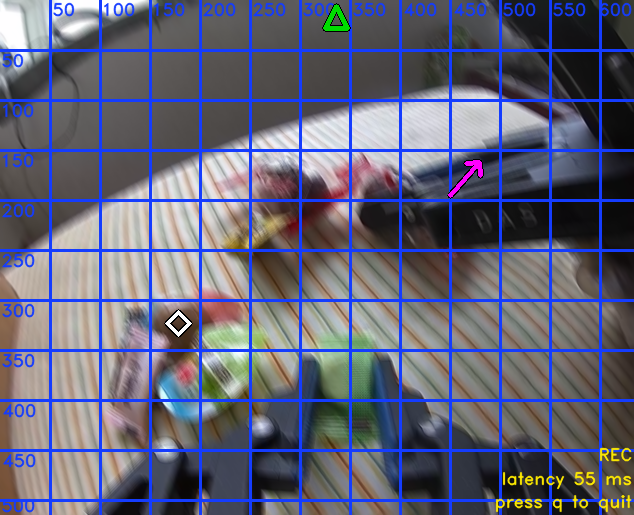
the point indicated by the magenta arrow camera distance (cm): 15.1
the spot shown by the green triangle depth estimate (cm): 55.2
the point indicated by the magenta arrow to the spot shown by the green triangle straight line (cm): 63.3
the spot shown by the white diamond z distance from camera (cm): 13.0
